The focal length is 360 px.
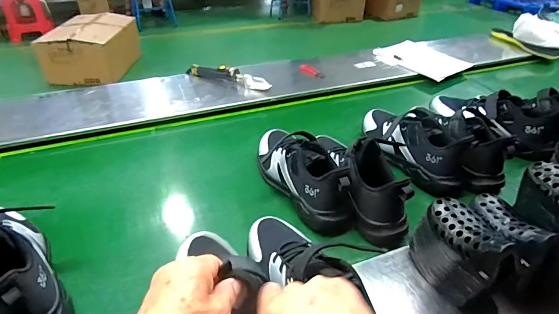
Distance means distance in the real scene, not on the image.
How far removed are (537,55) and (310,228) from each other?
1.23 meters

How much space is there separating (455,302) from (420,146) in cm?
33.5

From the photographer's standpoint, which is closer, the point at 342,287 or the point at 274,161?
the point at 342,287

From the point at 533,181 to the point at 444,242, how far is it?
0.17 metres

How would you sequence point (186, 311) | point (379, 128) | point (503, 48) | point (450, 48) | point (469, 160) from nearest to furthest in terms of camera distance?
point (186, 311) → point (469, 160) → point (379, 128) → point (450, 48) → point (503, 48)

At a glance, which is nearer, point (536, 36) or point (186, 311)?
point (186, 311)

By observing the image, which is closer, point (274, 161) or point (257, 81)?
point (274, 161)

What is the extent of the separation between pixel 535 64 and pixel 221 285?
1511mm

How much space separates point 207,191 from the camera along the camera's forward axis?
750mm

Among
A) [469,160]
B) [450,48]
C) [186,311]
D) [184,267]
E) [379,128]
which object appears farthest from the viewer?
[450,48]

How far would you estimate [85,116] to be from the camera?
0.93 metres

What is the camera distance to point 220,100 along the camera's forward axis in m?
1.03

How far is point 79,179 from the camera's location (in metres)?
0.75

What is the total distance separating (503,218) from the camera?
506mm

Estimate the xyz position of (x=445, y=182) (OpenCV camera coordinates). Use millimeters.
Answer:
(323, 49, 706)

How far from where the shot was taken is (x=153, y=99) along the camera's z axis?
3.320ft

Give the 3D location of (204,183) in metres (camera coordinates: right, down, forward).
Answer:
(-0.158, 0.057, 0.768)

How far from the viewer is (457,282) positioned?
0.46m

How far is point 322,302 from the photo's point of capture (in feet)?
0.92

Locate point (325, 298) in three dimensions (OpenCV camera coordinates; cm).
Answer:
(3.6, 11.1, 28.3)

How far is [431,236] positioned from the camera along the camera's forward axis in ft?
1.59

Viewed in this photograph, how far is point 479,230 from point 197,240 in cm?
35.7

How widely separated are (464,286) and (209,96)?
0.79 m
